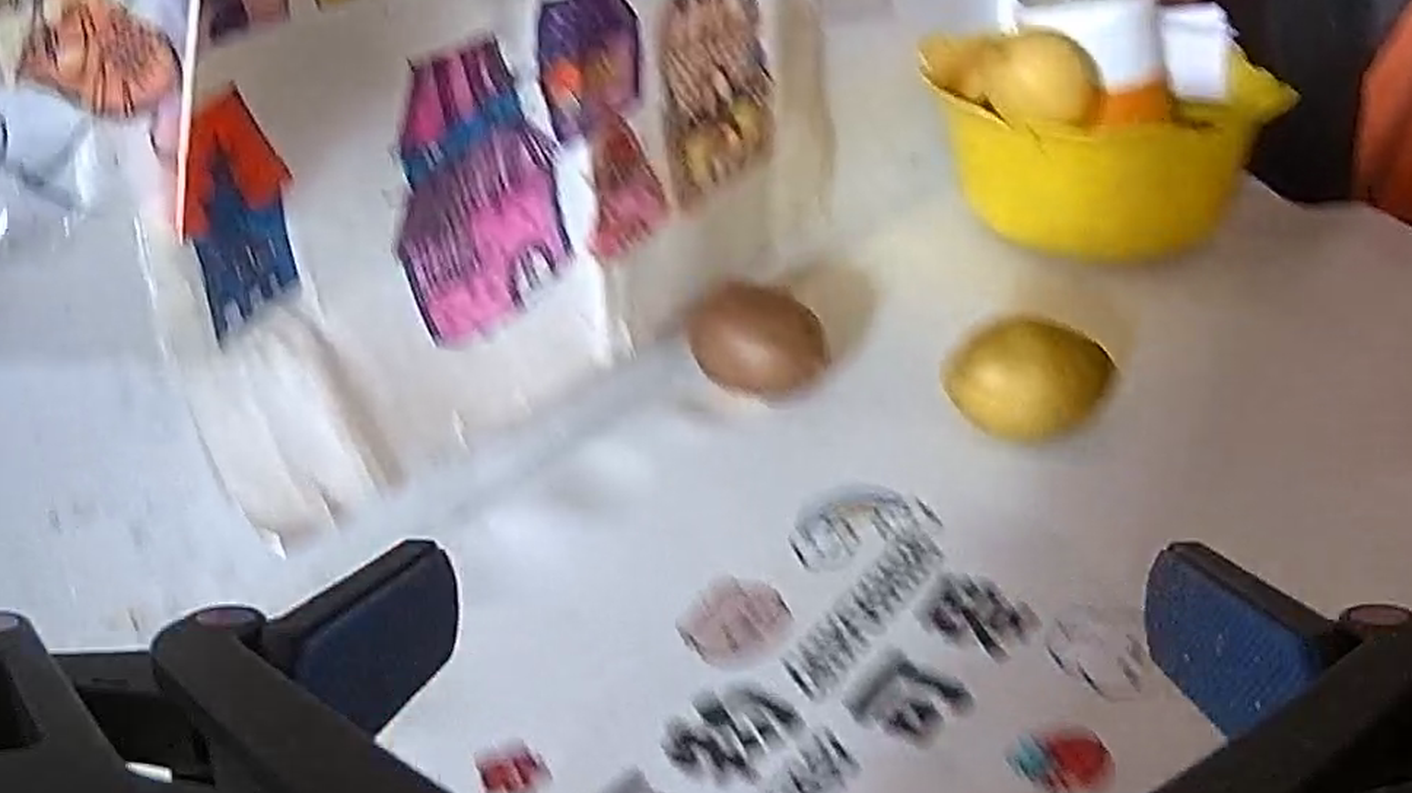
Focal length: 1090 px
Would you say the tan fruit @ (1029, 381) is narrower than 5 inches?
[1] Yes [2] No
Answer: 1
To bring the tan fruit @ (1029, 381) over to the bowl @ (1119, 196), does the robot need to move it down or up in the image?
[1] up [2] down
Answer: 1
Centring the bowl @ (1119, 196) horizontally in the frame: does it need to travel right or left?
[1] right [2] left
Answer: 2
